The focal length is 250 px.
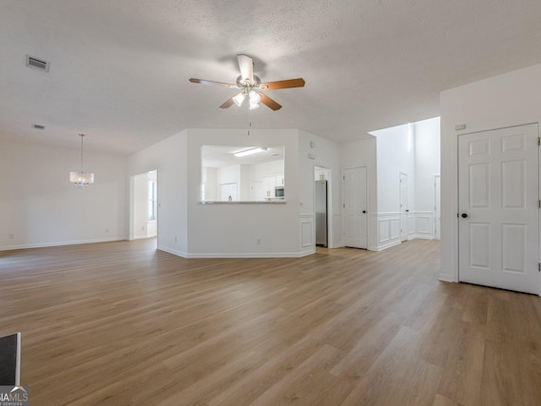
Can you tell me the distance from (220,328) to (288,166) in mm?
3713

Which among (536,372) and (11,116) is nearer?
(536,372)

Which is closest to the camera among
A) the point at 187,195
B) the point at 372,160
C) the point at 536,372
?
the point at 536,372

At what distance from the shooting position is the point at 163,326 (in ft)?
7.56

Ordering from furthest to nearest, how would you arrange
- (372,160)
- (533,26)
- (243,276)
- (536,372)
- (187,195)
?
1. (372,160)
2. (187,195)
3. (243,276)
4. (533,26)
5. (536,372)

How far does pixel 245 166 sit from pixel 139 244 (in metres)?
4.69

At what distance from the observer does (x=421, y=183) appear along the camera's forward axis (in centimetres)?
845

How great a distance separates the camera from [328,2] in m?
2.00

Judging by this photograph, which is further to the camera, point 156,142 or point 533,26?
point 156,142

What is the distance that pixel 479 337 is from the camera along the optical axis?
208 cm

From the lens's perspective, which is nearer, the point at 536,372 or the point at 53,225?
the point at 536,372

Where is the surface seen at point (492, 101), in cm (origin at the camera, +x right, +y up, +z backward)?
(283, 129, -319)

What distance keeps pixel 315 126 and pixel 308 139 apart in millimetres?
454

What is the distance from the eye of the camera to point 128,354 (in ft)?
6.17

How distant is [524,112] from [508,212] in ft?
3.96

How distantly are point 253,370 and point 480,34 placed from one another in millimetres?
3477

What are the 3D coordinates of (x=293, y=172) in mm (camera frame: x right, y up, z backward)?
(484, 638, -5304)

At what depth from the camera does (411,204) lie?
8288 millimetres

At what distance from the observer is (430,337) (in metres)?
2.08

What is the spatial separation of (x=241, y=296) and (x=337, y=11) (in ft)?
9.81

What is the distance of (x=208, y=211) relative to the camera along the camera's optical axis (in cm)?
526

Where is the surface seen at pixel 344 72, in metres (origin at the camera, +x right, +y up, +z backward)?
(0.90, 1.57, -3.04)

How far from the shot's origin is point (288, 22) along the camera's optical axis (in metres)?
2.21
